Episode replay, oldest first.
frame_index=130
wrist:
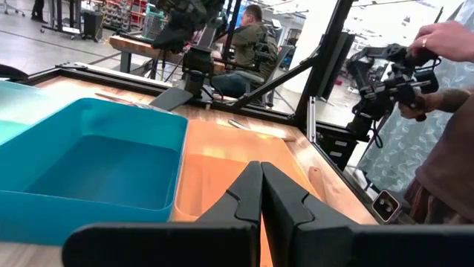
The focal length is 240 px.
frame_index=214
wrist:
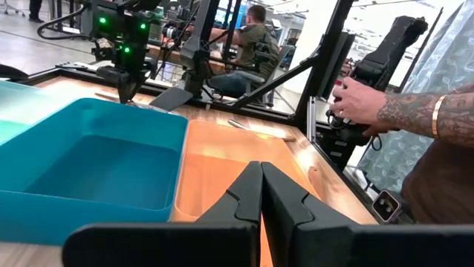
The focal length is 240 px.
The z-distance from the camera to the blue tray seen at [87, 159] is 38 centimetres.
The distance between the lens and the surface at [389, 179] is 158 centimetres.
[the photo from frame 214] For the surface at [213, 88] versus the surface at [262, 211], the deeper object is the surface at [213, 88].
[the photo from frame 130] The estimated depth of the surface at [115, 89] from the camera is 73 centimetres.
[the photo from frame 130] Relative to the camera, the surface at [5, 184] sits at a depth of 26 centimetres.
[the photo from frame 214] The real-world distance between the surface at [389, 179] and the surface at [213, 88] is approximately 139 centimetres.
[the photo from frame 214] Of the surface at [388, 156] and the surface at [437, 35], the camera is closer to the surface at [437, 35].
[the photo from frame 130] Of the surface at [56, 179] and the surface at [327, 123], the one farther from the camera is the surface at [327, 123].
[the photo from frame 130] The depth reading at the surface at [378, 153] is 170 centimetres.
